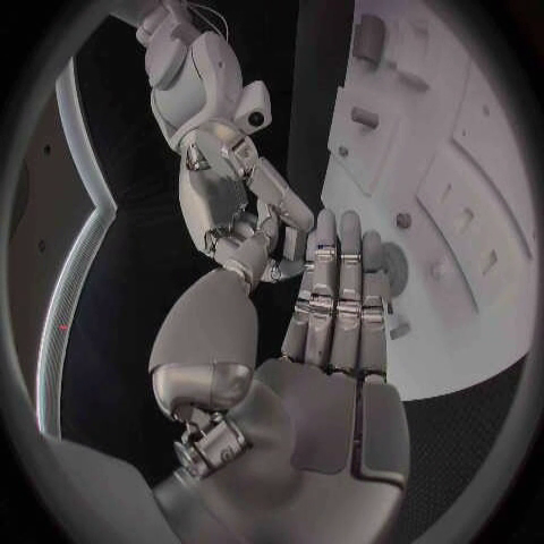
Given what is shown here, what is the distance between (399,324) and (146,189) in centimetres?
160.6

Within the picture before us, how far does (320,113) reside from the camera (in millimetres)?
277

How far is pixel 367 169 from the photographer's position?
0.174 m

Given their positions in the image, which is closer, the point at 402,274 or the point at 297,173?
the point at 402,274

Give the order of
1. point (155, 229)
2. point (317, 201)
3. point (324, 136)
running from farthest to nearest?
point (155, 229)
point (317, 201)
point (324, 136)

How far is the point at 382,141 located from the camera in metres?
0.135

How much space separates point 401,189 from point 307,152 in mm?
332

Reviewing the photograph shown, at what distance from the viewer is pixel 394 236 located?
159 millimetres

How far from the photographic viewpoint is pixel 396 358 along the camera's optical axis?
6.44 inches

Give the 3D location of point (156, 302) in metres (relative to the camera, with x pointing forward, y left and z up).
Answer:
(0.632, 0.596, -0.118)

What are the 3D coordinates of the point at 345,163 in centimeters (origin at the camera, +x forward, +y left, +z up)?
(21.9, -11.7, 14.7)

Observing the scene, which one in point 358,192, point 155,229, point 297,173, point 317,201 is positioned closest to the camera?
point 358,192

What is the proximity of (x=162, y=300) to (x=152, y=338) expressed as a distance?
0.522ft

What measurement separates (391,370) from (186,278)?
2.741 ft

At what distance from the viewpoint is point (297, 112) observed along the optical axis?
1.288 feet

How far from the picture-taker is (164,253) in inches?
30.15

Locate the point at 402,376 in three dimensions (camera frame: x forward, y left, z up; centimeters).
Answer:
(14.8, -17.4, -11.4)

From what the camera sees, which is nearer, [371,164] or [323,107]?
[371,164]

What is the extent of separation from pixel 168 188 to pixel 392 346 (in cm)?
152.4

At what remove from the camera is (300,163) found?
0.463 metres

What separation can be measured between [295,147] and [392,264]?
48.1 cm

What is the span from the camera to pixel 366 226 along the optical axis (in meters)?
0.214

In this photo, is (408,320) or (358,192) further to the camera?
(358,192)
